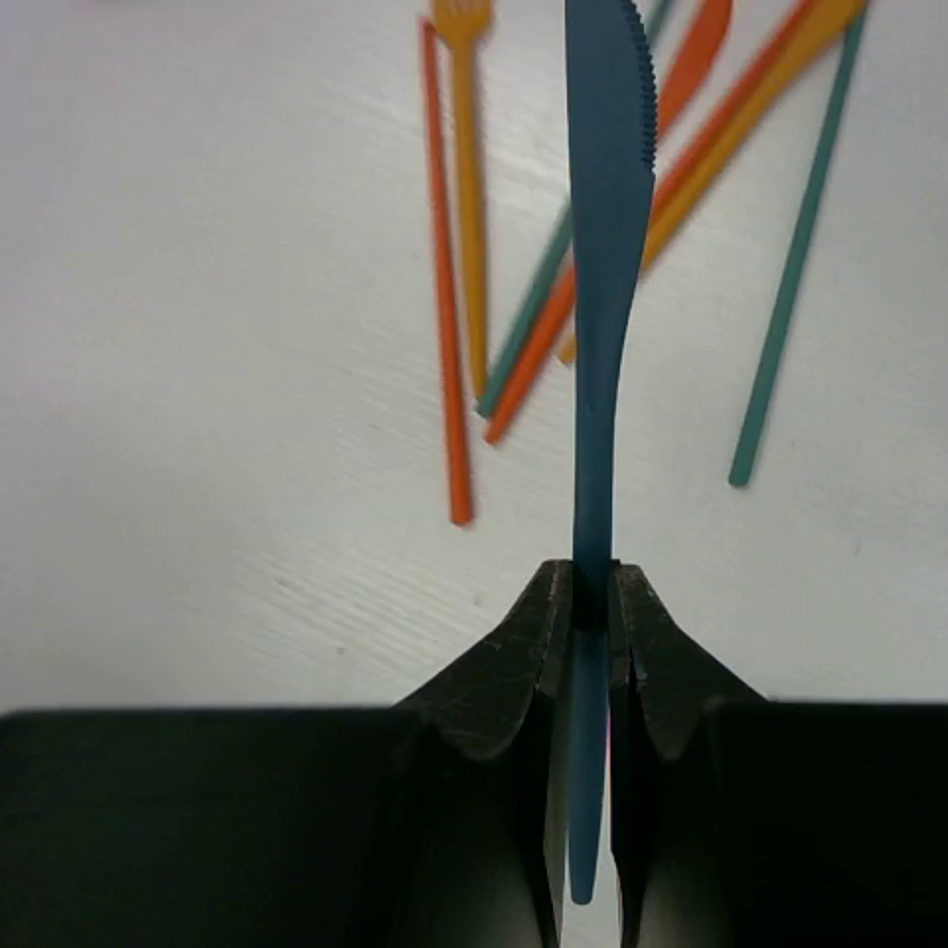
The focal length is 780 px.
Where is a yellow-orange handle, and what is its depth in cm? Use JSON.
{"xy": [463, 54], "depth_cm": 27.3}
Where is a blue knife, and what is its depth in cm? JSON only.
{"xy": [611, 99], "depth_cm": 12.2}
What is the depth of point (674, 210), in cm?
26.6
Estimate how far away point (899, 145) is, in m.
0.254
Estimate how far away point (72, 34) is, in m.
0.299
